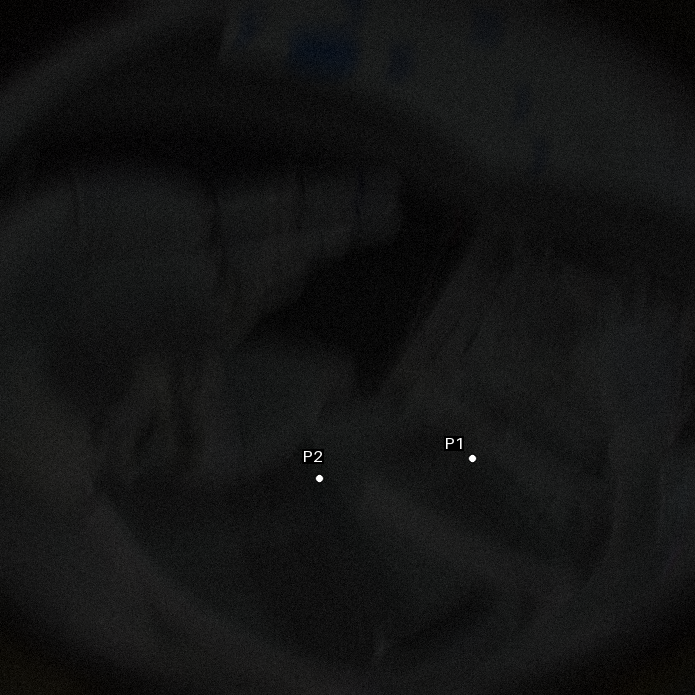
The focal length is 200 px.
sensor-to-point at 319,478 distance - 1.6 m
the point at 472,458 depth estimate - 2.7 m
